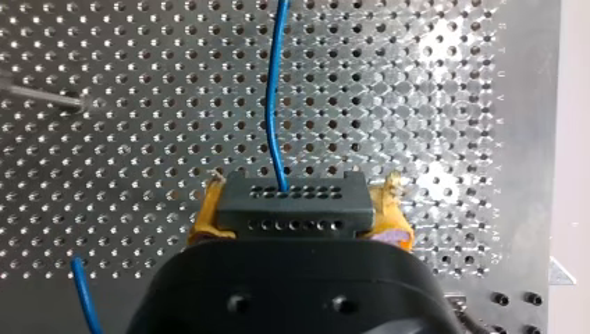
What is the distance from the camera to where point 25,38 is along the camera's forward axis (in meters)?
0.356

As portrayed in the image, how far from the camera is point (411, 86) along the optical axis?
1.174 feet

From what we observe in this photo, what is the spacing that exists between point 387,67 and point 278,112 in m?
0.100

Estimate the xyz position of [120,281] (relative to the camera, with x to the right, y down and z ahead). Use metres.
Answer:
(-0.154, 0.097, 0.371)

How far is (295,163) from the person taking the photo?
363 millimetres

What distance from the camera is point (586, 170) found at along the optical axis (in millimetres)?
364

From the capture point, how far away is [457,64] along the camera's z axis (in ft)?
1.168

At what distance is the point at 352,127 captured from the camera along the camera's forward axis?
36.1 centimetres

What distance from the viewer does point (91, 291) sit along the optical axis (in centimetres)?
37.2

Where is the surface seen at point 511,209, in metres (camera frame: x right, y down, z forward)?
(0.189, 0.033, 0.364)

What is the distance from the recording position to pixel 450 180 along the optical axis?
0.362m

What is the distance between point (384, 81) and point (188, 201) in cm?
19.9

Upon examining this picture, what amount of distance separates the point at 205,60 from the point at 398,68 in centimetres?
16.5

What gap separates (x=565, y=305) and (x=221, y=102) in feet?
1.224
